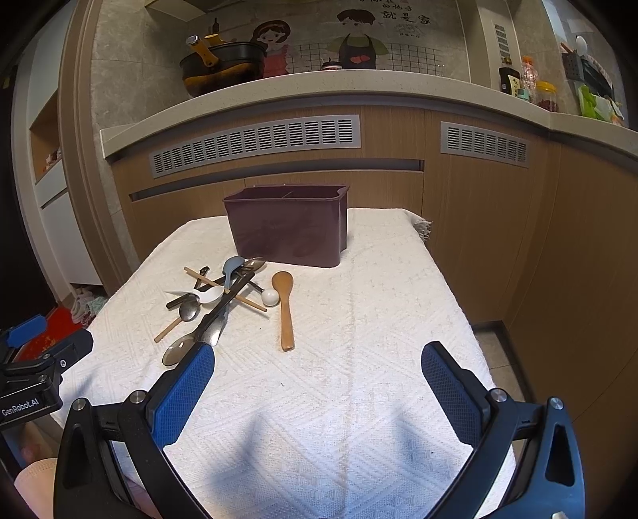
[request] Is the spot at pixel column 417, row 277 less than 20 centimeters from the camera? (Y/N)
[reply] N
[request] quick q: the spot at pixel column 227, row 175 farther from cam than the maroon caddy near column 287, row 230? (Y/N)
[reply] Y
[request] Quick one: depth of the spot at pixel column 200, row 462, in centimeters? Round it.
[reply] approximately 13 centimeters
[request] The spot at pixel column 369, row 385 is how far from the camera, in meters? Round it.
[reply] approximately 0.19 meters
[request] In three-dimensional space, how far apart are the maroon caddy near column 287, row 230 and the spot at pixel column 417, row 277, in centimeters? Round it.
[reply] approximately 19 centimeters
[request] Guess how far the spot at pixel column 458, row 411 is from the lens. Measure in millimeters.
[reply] approximately 68 millimeters
